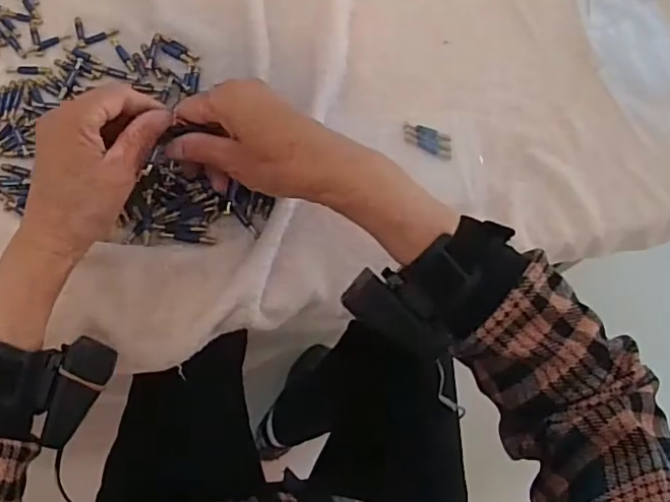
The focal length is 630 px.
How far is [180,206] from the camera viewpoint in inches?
17.13

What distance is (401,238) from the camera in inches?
14.12

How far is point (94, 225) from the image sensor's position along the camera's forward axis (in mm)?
336

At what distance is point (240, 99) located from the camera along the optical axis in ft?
1.202

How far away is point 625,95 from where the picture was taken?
1.772 ft

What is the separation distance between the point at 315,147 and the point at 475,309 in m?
0.128

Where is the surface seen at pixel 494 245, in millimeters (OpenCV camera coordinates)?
(94, -3, 360)

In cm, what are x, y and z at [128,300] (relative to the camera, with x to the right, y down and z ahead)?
(-14.2, 3.5, 41.6)

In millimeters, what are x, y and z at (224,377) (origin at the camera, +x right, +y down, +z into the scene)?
(-122, 144, 694)

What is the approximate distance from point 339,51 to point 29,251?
1.011 ft

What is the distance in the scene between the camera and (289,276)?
0.441 m

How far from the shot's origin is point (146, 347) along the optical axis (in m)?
0.412

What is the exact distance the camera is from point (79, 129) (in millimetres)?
331

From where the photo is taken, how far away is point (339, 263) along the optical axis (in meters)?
0.448
